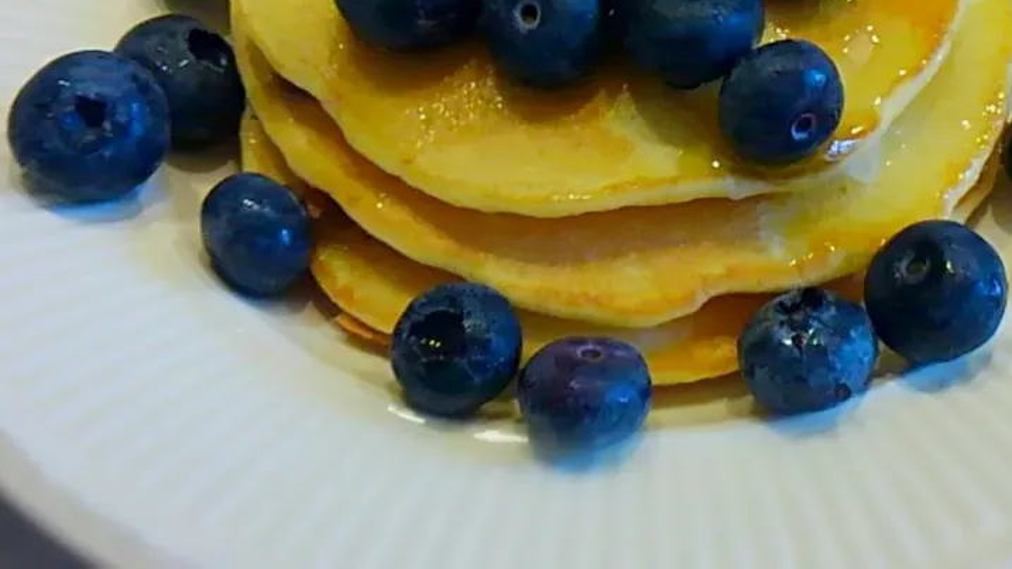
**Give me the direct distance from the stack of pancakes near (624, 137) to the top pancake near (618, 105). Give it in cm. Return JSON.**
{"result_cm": 0.5}

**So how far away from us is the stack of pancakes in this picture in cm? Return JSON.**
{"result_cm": 25.6}

